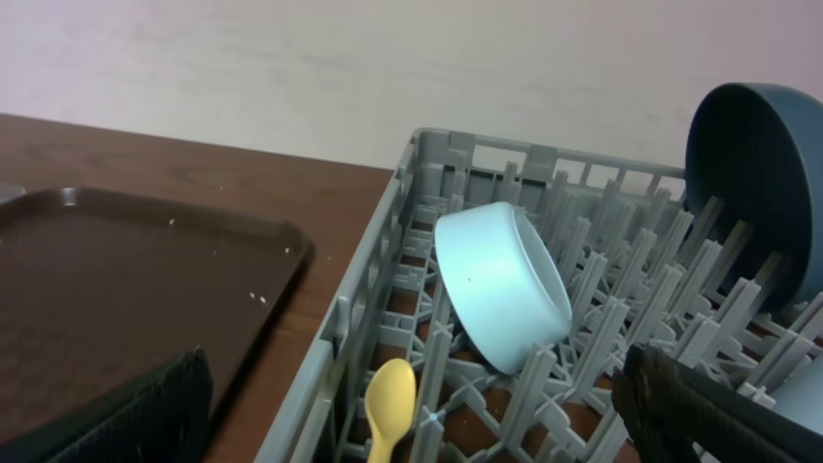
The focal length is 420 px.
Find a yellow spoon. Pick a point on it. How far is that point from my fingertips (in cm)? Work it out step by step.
Where the fingertips would meet: pixel (406, 382), depth ≈ 9.5 cm
Yellow spoon: pixel (390, 391), depth ≈ 25.1 cm
Forward = object depth − fingertip depth = 25.1 − 9.5 = 15.6 cm
Right of the fingertips ≈ -1.0 cm
Down from the fingertips ≈ 6.3 cm
Straight-line distance = √(forward² + right² + down²) = √(15.6² + (-1.0)² + 6.3²) = 16.9 cm
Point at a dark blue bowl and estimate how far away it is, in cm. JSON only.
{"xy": [755, 133], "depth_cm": 37.6}
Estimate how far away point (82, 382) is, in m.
0.265
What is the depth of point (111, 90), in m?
0.597
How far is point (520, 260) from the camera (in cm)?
24.3
